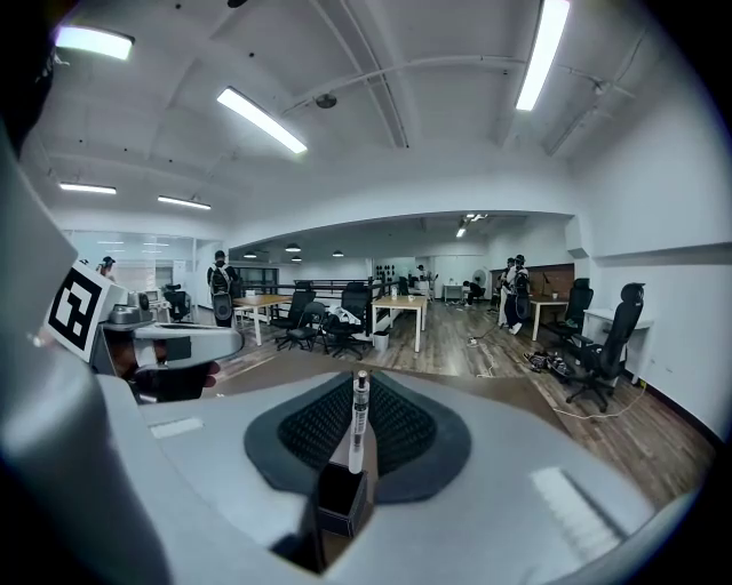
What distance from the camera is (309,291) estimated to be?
130.31 inches

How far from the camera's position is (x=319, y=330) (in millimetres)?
2436

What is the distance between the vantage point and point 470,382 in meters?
0.61

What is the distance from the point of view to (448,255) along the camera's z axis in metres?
5.21

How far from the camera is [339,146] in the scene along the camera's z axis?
2.78 m

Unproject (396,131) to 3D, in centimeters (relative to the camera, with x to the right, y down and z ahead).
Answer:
(56.4, -251.6, 223.6)

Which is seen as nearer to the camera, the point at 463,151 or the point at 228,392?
the point at 228,392

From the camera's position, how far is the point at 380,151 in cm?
272.7

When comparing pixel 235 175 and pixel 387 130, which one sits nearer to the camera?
pixel 387 130

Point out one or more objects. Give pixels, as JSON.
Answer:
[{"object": "dark cap", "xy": [361, 382]}]

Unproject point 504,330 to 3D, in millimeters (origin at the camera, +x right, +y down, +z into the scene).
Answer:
(3114, 959, 3085)

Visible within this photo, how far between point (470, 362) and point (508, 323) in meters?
1.98

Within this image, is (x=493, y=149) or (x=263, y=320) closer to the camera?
(x=493, y=149)

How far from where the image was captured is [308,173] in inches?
130.19

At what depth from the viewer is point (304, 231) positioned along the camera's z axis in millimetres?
3549

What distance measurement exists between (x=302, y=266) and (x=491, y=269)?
6.25 metres

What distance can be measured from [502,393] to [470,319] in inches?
176.02

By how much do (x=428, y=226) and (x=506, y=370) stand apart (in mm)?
4639
